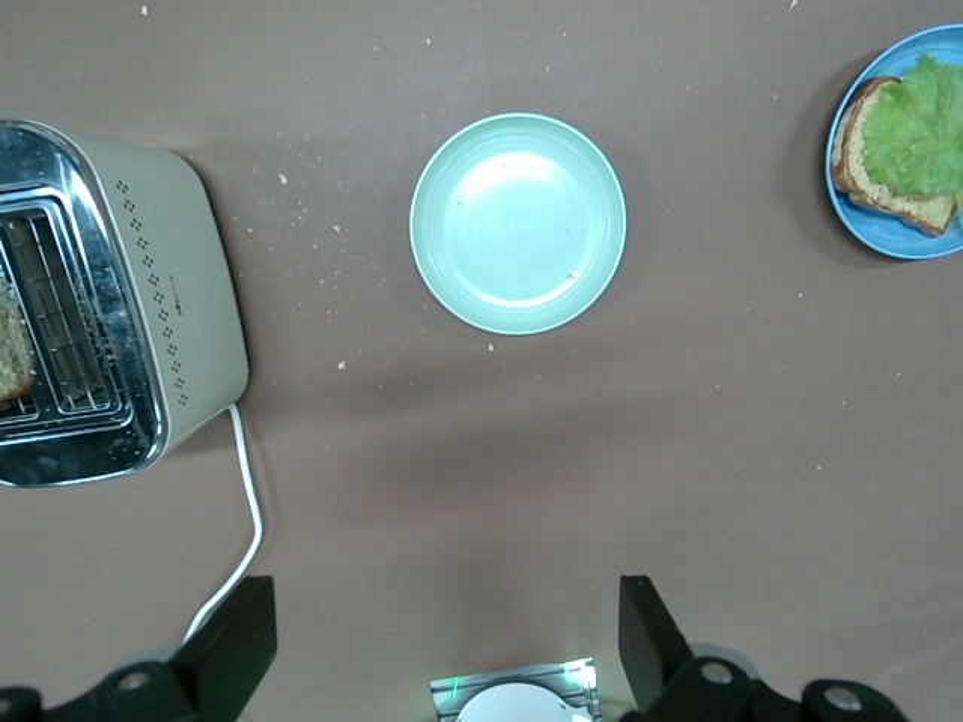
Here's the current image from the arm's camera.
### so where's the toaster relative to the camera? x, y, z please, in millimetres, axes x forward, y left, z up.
(385, 247, 62)

